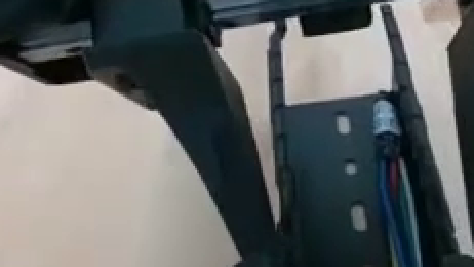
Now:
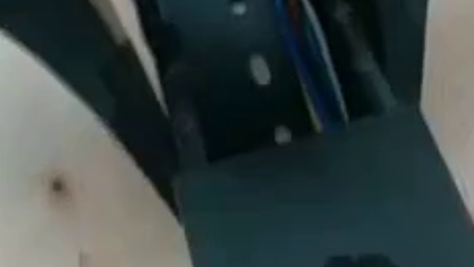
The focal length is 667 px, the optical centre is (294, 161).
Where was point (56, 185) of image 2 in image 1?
out of view
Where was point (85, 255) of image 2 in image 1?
out of view
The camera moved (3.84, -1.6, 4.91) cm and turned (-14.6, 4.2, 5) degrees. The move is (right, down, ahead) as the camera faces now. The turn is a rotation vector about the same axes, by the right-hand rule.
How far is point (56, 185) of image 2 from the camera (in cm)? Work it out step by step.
In image 1: out of view, so can't triangulate
Depth ≈ 23.5 cm
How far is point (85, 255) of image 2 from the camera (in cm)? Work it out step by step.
In image 1: out of view, so can't triangulate
Depth ≈ 22.0 cm
